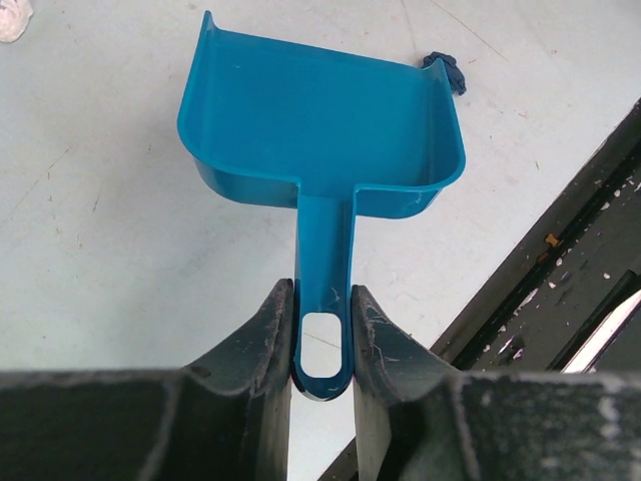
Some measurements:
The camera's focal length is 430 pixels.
[request] Report the depth difference of the white scrap seen at (4,20) with respect to the blue dustpan seen at (327,120).
[A] 0.312 meters
[B] 0.652 meters
[C] 0.072 meters
[D] 0.149 meters
[reply] [D]
[request] What depth would a depth sensor at the camera report for the black rail seen at (627,199)?
[A] 0.435 meters
[B] 0.301 meters
[C] 0.209 meters
[reply] [B]
[request] Check which of the spot at pixel (135,112) and the spot at pixel (316,406) is farther from the camera.
[A] the spot at pixel (135,112)
[B] the spot at pixel (316,406)
[reply] [A]
[request] How far off is the spot at pixel (406,450) from whoever took this picture?
[A] 0.048 meters
[B] 0.026 meters
[reply] [A]
[request] depth of the spot at pixel (502,121)
[A] 0.321 meters
[B] 0.162 meters
[reply] [A]
[request] How much distance separates the camera from the spot at pixel (47,291)?
[A] 0.208 meters
[B] 0.329 meters
[reply] [B]
[request] Tell me if the spot at pixel (376,247) is nearer to the camera than 0.6 meters.
[A] No
[B] Yes
[reply] [B]
[request] is the spot at pixel (47,277) closer than 0.51 meters to the camera
[A] No
[B] Yes
[reply] [B]
